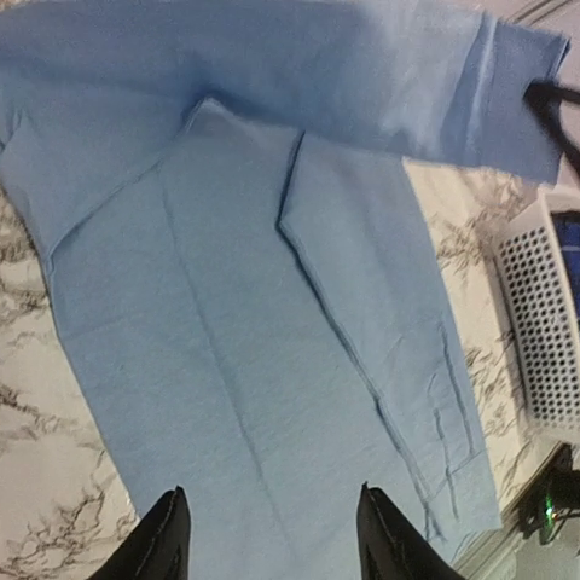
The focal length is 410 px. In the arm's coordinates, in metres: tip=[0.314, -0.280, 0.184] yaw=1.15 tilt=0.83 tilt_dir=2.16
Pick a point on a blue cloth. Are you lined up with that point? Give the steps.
Blue cloth: pixel (257, 332)
Where the gripper would land if it went straight down: (138, 442)
Error right in the picture ≈ 0.082 m
Error up in the picture ≈ 0.075 m
Picture right, in the arm's axes = (cos(yaw), sin(yaw)) = (cos(1.15), sin(1.15)) = (0.408, 0.913)
Picture up, in the arm's axes = (-sin(yaw), cos(yaw)) = (-0.913, 0.408)
Move = error right * picture right + error up * picture up = 0.082 * (0.408, 0.913) + 0.075 * (-0.913, 0.408) = (-0.035, 0.105) m
Goal = tip + move = (0.314, -0.280) + (-0.035, 0.105) = (0.279, -0.175) m
Length of the move = sqrt((-0.035)^2 + 0.105^2) = 0.111 m
Lined up (within 0.02 m)? 0.111 >= 0.02, so no
